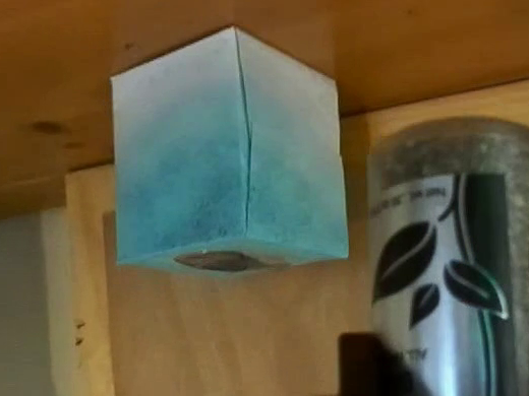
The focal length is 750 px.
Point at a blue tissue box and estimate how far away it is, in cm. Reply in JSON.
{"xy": [230, 163], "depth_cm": 43.3}
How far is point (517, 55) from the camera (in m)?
0.505
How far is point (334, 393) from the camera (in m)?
0.580
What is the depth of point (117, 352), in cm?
65.5
